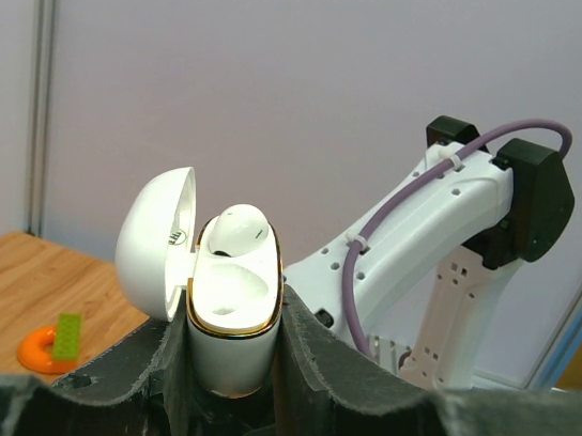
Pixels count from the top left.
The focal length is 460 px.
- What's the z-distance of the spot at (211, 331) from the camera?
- 0.099 m
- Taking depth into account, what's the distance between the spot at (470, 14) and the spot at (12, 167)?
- 0.828 m
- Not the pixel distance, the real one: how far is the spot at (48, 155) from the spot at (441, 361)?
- 0.809 m
